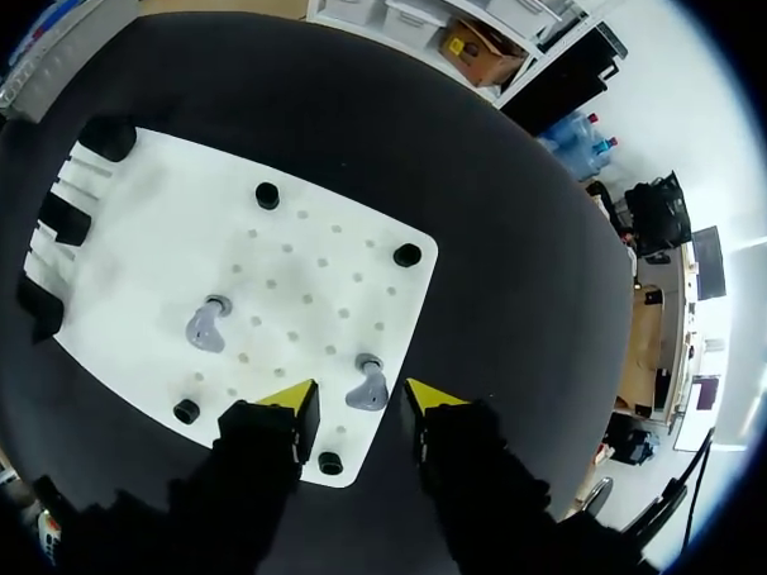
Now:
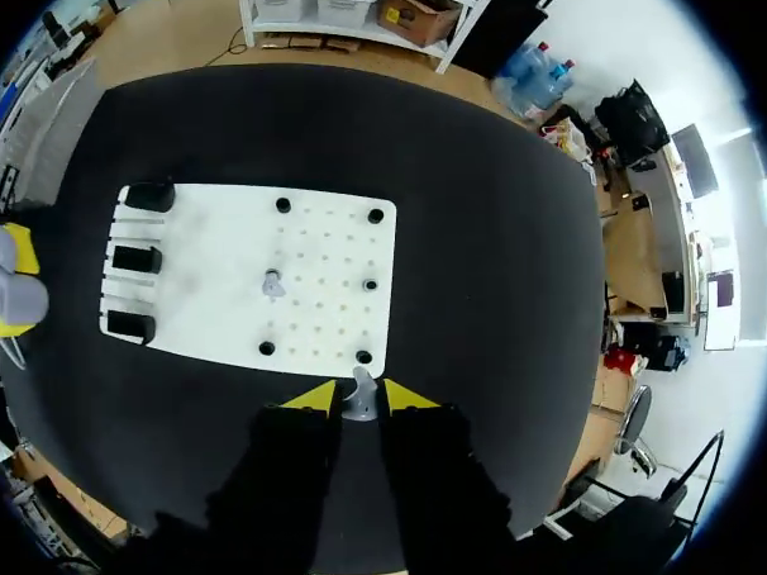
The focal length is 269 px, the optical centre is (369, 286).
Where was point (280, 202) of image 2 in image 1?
[264, 189]
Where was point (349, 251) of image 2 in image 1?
[351, 299]
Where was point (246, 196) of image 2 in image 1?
[220, 169]
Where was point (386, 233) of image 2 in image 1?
[415, 287]
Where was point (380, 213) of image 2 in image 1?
[415, 252]
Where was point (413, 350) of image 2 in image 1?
[404, 459]
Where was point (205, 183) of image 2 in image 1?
[179, 136]
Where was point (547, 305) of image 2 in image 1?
[569, 412]
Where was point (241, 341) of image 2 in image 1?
[155, 385]
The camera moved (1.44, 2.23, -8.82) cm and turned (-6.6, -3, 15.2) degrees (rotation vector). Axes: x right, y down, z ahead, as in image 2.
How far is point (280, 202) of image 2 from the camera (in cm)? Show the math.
Same point in image 1: (264, 189)
Lens distortion: too large to triangulate
Depth ≈ 20.5 cm
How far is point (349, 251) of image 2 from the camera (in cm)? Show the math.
Same point in image 1: (351, 299)
Lens distortion: small
With the camera's turn undone = (351, 299) rotated by (6.6, 3, -15.2) degrees = (365, 271)
Disparity in y = 271 − 251 = 20 px
Pixels from centre = 271 − 286 = -15 px
Depth = (focal length × move down − pixels from centre × move ahead) ÷ disparity = (269 × 2.23 − (-15) × (-8.82)) ÷ 20 = (599.87 − 132.3) ÷ 20 = 467.57 ÷ 20 = 23.4 cm
